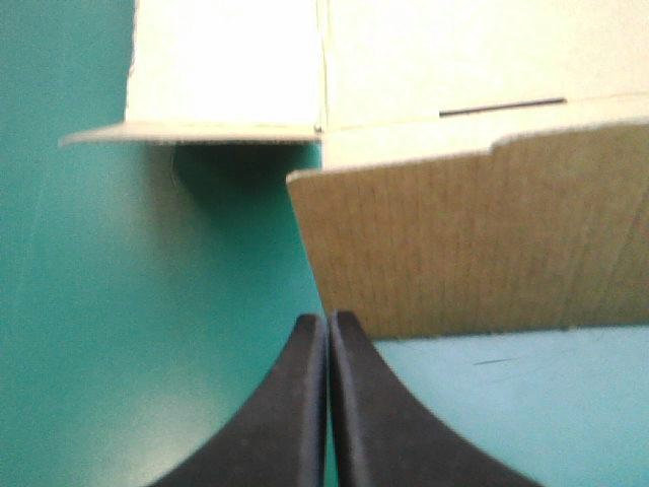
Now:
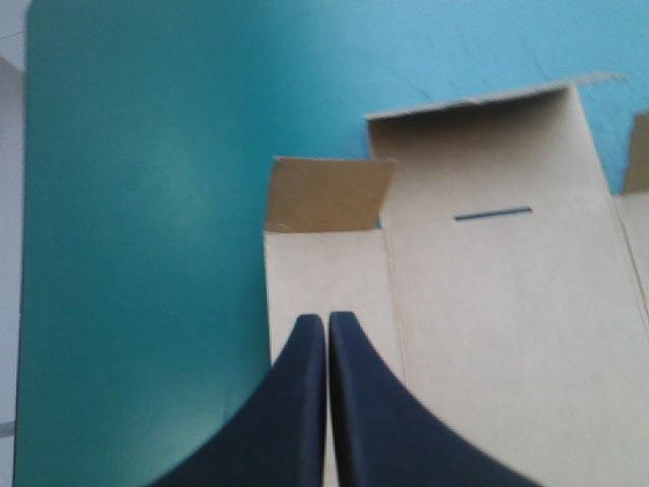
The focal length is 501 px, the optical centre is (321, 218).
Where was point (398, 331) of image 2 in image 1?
out of view
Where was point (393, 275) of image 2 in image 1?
out of view
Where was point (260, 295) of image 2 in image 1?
out of view
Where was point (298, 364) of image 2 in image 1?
on the gripper
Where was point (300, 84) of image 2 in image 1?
out of view
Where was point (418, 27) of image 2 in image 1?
out of view
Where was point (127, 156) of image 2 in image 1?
out of view
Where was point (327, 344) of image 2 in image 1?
on the gripper
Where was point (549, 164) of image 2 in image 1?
out of view
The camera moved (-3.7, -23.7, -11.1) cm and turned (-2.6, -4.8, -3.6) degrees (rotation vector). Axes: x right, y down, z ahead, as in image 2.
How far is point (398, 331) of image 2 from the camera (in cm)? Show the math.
Same point in image 1: out of view, so can't triangulate
Depth ≈ 36.1 cm
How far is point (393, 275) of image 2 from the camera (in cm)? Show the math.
Same point in image 1: out of view, so can't triangulate
Depth ≈ 37.2 cm
